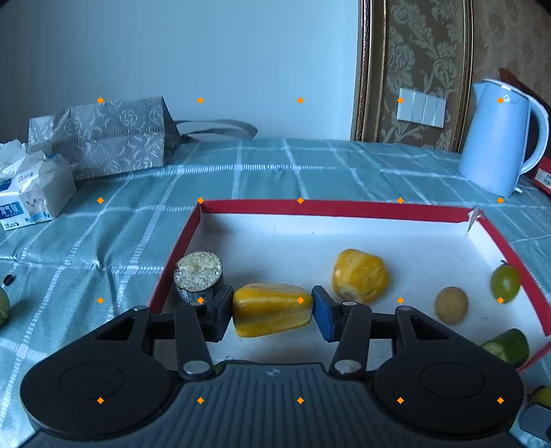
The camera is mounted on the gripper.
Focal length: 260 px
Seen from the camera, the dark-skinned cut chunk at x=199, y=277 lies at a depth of 16.1 cm.
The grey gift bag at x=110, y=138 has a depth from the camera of 35.1 cm.
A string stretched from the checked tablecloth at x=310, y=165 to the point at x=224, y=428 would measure 39.5 cm.
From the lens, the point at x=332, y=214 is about 24.5 cm away.
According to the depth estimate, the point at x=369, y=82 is 52.4 cm from the camera.
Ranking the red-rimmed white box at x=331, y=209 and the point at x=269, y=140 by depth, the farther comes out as the point at x=269, y=140.
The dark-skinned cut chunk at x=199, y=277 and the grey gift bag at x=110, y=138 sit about 34.7 cm from each other.
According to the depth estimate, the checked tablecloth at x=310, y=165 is 40.2 cm from the camera.
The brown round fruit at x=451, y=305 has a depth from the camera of 15.2 cm.
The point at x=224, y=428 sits 4.0 cm from the camera.
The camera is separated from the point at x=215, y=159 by 42.0 cm.
